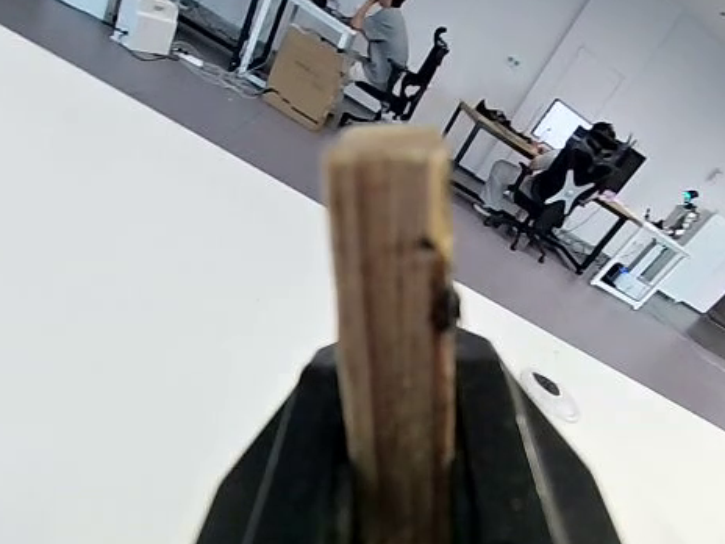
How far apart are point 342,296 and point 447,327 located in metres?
0.013

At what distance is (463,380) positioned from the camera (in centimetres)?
6.6

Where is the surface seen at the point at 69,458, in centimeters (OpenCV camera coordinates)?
(-11.8, 7.5, 18.6)

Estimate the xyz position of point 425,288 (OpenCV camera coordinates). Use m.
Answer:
(0.008, 0.002, 0.056)

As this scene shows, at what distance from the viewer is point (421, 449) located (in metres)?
0.059

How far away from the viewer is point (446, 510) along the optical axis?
0.061m

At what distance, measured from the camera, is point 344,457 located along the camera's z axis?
6.0cm

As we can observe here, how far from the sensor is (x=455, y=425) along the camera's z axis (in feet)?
0.200

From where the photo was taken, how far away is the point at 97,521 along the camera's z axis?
0.561 feet

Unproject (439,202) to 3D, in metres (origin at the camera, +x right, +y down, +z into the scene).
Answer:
(0.009, -0.008, 0.057)

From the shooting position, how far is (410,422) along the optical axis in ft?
0.192

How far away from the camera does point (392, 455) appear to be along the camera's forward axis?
0.059 m

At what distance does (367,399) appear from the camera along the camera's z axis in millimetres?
58
